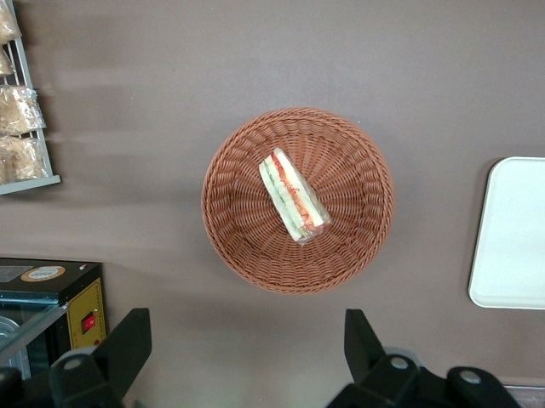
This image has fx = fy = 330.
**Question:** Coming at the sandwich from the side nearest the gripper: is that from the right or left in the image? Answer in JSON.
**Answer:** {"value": "left"}

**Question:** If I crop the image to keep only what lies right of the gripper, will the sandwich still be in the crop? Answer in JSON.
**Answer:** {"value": "yes"}

